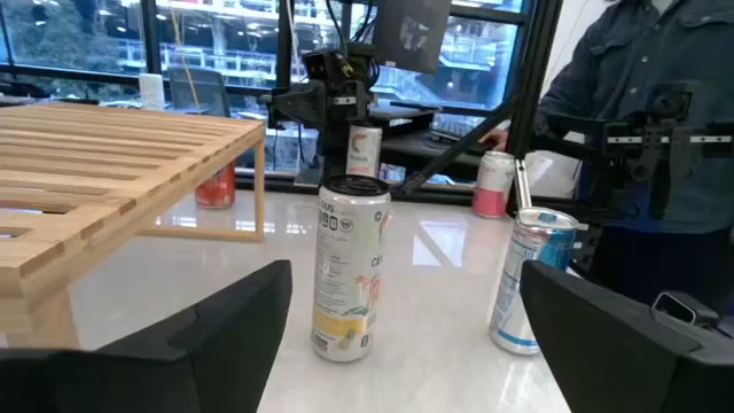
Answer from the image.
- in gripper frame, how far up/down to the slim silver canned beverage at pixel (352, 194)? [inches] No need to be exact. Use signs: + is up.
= -1
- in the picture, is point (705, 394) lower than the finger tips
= yes
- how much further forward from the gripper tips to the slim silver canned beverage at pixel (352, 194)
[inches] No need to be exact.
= 7
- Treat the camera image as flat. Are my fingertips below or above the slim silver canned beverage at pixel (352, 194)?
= below
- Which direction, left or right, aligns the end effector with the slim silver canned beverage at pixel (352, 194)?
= left
